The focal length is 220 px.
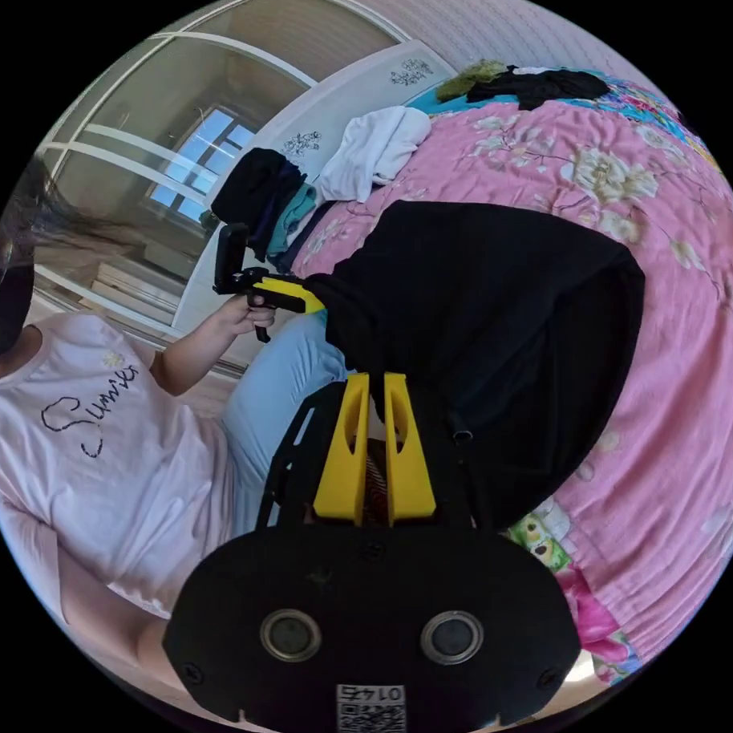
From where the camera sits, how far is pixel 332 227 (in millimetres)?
547

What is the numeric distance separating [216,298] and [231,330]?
3.853ft

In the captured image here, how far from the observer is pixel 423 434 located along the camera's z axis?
80 mm

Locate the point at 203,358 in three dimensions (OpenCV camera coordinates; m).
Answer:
(-0.293, -0.017, 0.343)

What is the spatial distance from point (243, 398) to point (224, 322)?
151 mm

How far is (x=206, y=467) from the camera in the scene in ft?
0.817

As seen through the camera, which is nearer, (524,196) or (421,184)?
(524,196)

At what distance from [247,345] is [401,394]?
1627 mm

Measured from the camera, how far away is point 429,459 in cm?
7.0

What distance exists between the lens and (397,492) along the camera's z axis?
0.199ft

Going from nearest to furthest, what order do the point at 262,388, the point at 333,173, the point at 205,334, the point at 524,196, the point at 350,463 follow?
the point at 350,463 < the point at 524,196 < the point at 205,334 < the point at 262,388 < the point at 333,173

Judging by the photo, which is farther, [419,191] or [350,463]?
[419,191]

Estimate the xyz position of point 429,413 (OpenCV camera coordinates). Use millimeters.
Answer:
(26, 19, 88)

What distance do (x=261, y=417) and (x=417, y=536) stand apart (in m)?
0.393

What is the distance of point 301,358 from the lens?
1.505 feet

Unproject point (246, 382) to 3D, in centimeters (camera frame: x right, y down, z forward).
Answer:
(-24.5, 3.2, 42.0)

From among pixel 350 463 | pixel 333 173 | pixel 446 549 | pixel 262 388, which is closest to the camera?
pixel 446 549

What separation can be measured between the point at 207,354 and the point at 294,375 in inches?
6.87

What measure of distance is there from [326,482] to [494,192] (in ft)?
1.333

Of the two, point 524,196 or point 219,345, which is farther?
point 219,345

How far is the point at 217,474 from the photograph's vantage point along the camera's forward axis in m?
0.265

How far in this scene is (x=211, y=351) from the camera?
34.2cm

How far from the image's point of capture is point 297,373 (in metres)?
0.447
